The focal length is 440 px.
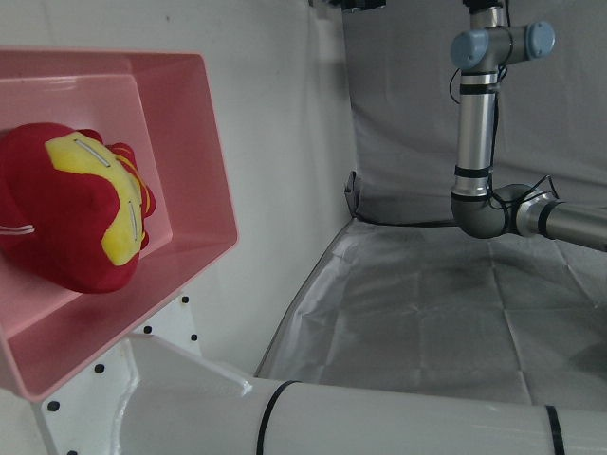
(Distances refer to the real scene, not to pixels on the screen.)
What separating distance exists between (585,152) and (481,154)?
55.6 cm

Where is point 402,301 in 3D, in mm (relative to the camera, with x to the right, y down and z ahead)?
(240, 182, 1075)

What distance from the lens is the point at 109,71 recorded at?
0.50 meters

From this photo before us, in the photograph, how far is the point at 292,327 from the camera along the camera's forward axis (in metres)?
0.96

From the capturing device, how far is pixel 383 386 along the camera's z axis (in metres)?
0.81

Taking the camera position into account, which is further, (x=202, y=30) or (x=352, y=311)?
(x=352, y=311)

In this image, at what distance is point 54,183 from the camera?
1.166 feet

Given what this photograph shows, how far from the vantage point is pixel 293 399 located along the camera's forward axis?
0.46m

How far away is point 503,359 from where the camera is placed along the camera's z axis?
0.83m

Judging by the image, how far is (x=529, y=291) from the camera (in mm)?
1046

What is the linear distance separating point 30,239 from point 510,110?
4.518 ft

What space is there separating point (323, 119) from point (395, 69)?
39.0cm

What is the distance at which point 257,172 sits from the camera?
881 mm

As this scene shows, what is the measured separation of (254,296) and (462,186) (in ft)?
1.86

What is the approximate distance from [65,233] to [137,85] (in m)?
0.27

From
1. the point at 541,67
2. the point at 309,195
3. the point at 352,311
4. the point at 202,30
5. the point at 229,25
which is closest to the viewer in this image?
the point at 202,30

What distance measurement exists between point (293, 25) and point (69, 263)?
889 mm

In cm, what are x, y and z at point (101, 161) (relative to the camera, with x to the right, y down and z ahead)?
(-17.3, -5.6, 37.2)

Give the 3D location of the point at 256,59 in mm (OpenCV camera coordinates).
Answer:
(-97, -339, 880)

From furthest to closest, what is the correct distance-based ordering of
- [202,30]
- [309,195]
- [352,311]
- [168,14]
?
1. [309,195]
2. [352,311]
3. [202,30]
4. [168,14]

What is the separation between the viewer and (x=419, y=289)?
3.674ft

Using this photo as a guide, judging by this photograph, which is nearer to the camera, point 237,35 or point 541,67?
point 237,35

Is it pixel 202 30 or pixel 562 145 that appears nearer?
pixel 202 30
